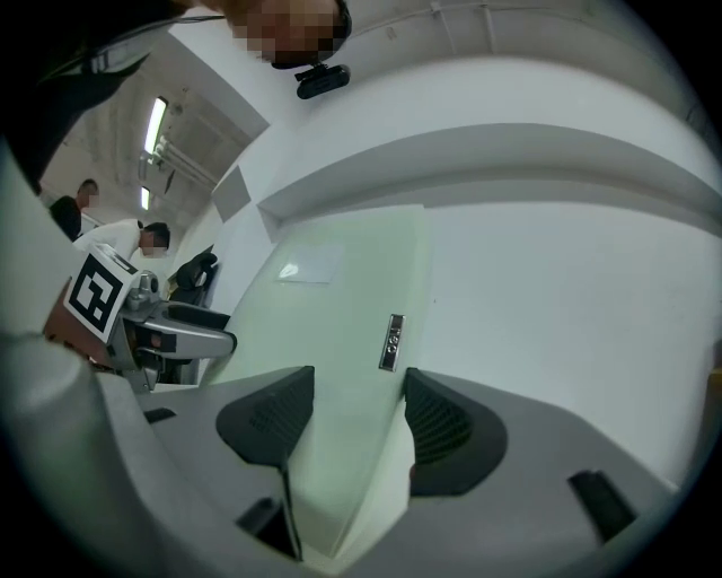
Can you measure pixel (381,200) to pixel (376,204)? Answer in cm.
2.6cm

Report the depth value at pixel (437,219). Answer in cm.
44.8cm

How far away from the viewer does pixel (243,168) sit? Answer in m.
0.649m

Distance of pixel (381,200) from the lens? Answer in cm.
56.4cm

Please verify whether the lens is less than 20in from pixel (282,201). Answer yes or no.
no

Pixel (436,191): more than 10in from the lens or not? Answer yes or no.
yes

